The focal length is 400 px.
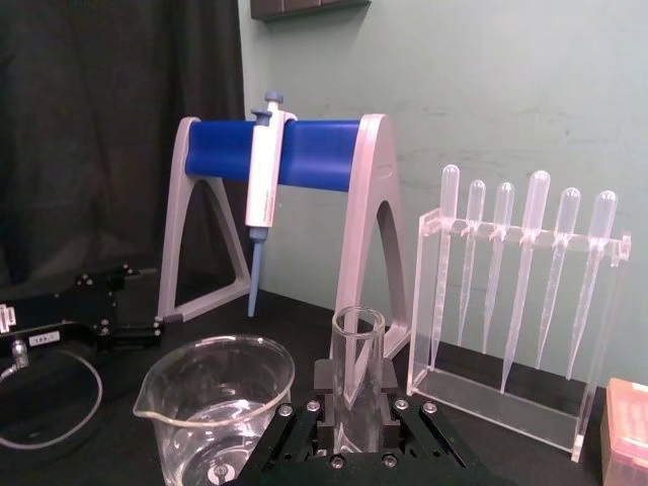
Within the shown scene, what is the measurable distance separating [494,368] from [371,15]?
634 mm

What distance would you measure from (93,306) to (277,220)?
643 millimetres

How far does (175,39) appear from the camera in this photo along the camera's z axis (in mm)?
787

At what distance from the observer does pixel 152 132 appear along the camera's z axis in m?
0.805

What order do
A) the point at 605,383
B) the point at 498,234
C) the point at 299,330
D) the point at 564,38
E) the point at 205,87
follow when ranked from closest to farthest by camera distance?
the point at 498,234 → the point at 299,330 → the point at 564,38 → the point at 605,383 → the point at 205,87

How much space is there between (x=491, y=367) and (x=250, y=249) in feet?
2.106

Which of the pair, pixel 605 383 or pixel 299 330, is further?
pixel 605 383

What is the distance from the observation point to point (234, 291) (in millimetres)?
637

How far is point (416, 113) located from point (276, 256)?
49.5 cm

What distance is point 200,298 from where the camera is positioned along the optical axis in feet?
1.990

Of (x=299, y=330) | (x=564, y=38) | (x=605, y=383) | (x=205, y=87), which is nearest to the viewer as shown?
(x=299, y=330)

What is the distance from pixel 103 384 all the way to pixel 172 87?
0.609 metres

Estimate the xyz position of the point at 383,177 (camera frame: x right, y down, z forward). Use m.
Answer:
(0.057, -0.063, 0.380)

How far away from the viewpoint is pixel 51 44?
65.4cm

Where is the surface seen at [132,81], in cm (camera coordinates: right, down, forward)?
(-36.6, -31.1, 75.7)

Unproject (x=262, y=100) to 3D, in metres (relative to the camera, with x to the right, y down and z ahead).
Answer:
(-0.138, -0.326, 0.906)

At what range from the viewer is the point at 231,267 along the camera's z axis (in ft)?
3.193

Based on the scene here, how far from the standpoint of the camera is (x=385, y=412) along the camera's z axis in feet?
0.460

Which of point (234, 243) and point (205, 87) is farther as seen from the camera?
point (205, 87)

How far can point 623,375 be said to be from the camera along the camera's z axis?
68.1 cm

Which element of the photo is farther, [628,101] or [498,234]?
[628,101]

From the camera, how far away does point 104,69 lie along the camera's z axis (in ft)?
2.365

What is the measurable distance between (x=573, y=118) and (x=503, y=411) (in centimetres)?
47.3
